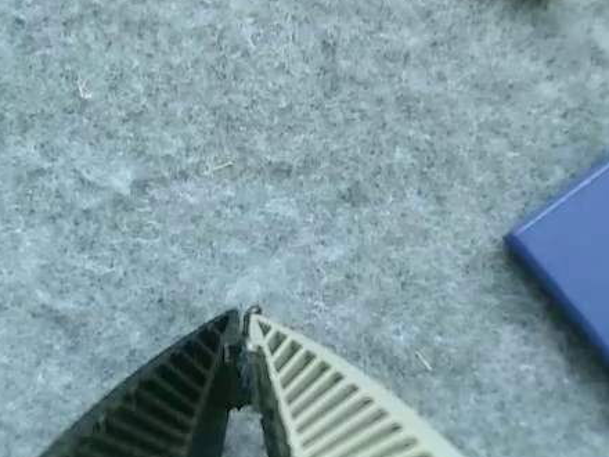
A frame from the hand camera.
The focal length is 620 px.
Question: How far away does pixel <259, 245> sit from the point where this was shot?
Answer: About 0.134 metres.

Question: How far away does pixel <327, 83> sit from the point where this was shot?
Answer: About 0.135 metres.

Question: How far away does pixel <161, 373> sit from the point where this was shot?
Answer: About 0.108 metres.

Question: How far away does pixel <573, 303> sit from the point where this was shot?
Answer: About 0.120 metres.

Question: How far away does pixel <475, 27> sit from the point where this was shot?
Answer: About 0.133 metres.

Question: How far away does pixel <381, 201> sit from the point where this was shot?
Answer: About 0.132 metres.

